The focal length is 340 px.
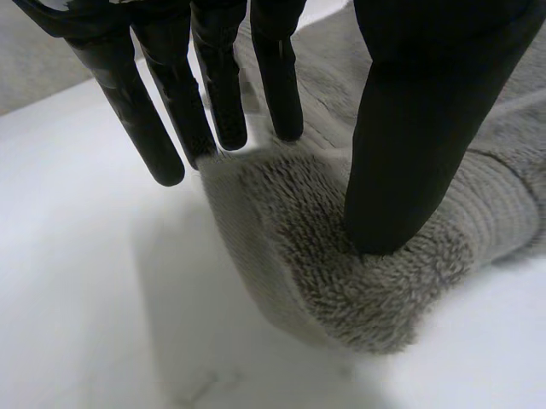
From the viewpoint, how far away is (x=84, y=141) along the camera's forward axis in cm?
34.5

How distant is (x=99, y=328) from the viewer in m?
0.16

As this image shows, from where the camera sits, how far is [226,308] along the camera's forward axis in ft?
0.49

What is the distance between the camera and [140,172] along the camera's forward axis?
0.26 m

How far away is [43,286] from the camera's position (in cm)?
19.2

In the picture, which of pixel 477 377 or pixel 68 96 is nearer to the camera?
pixel 477 377

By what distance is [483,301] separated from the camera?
4.80 inches

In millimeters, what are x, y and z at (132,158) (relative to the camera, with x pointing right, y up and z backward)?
(-120, 41, -285)

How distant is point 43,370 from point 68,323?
0.073 ft

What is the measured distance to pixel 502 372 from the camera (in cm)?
10.5

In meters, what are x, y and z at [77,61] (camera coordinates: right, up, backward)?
(-0.308, 0.229, -0.520)

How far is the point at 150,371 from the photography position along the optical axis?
0.14 metres

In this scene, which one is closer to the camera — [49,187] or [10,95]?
[49,187]

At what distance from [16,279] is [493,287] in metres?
0.25

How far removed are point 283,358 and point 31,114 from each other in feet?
1.76

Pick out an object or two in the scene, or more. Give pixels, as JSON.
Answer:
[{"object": "towel", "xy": [367, 298]}]

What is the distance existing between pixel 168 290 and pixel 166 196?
8.3cm

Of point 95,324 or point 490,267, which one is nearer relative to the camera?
point 490,267
